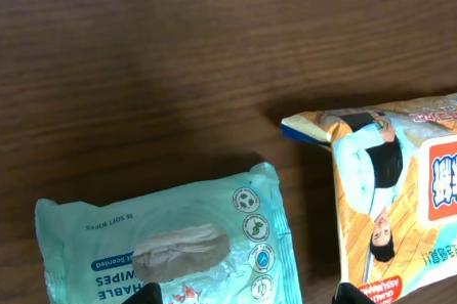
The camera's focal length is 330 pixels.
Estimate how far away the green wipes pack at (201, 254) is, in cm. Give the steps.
Actual span ~ 11.3 cm
Opposite edges: (46, 280), (291, 240)
Span in pixels = sqrt((291 - 46)**2 + (280 - 240)**2) = 248 px
Depth = focal length * actual span / span in pixels = 330 * 11.3 / 248 = 15.0 cm
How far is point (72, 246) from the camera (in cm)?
14.3
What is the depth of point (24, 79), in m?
0.175
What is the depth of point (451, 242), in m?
0.184
